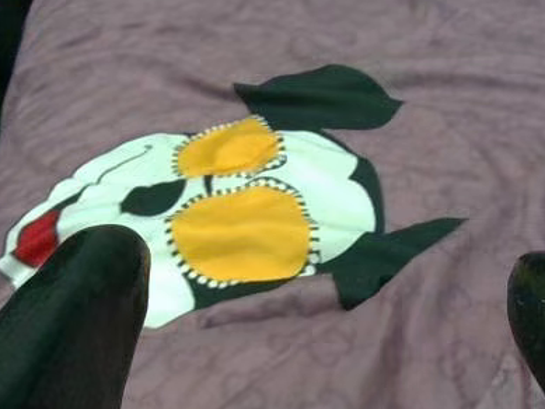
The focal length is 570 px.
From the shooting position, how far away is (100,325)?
79 mm

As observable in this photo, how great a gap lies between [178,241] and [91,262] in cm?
19.2

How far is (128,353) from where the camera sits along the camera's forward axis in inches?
3.68

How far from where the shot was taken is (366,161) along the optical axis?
12.52 inches

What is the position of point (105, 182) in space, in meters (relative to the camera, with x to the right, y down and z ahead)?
(-0.096, -0.012, 0.330)

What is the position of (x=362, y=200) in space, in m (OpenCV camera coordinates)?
(0.045, -0.002, 0.292)

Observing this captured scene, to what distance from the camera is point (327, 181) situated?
12.07 inches

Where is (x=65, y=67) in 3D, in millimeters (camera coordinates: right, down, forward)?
(-163, -107, 458)

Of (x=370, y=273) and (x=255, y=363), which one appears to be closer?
(x=255, y=363)

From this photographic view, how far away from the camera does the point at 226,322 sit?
22.8 cm

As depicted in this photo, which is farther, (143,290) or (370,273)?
(370,273)

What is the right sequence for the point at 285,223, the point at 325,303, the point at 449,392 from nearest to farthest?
1. the point at 449,392
2. the point at 325,303
3. the point at 285,223

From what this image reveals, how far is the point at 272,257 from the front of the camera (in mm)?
263

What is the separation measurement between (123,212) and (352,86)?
17.8cm

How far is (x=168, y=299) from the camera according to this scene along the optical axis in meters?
0.250

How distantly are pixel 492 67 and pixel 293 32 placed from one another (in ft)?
0.524

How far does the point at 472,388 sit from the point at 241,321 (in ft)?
0.318

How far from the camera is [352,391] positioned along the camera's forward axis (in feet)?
0.557

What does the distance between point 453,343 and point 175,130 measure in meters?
0.245

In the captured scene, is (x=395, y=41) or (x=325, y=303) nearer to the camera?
(x=325, y=303)

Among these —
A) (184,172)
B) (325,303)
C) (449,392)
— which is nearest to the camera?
(449,392)

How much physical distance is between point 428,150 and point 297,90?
10.6 centimetres

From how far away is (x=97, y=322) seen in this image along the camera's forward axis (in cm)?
7.7
